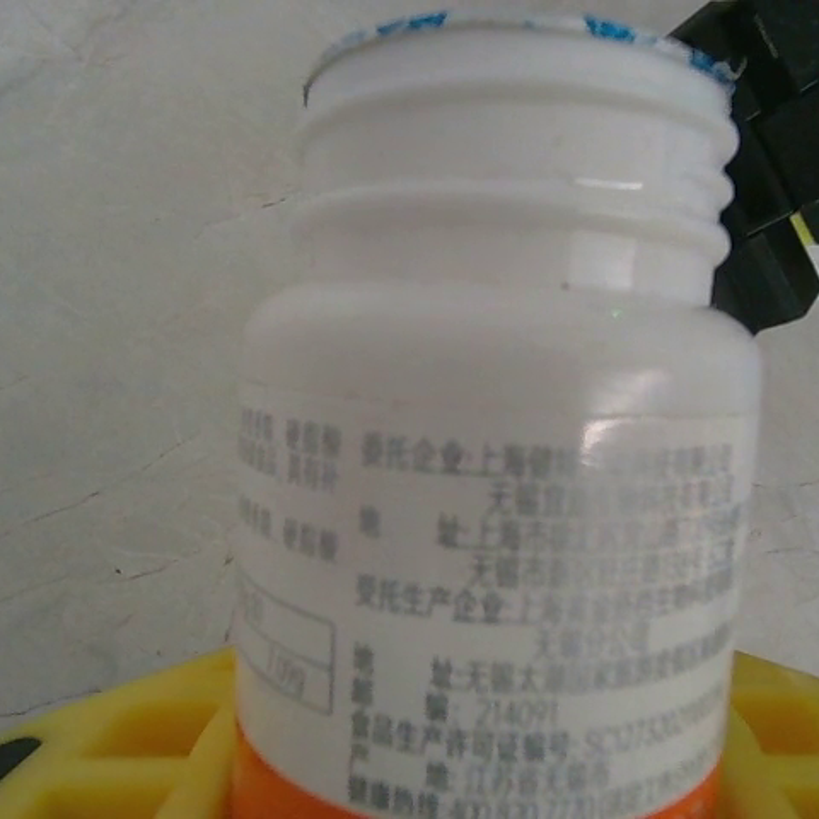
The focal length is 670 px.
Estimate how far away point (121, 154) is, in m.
0.20
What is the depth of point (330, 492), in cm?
5.1
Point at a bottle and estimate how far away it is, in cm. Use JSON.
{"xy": [502, 400], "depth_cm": 4.7}
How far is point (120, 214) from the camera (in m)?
0.19
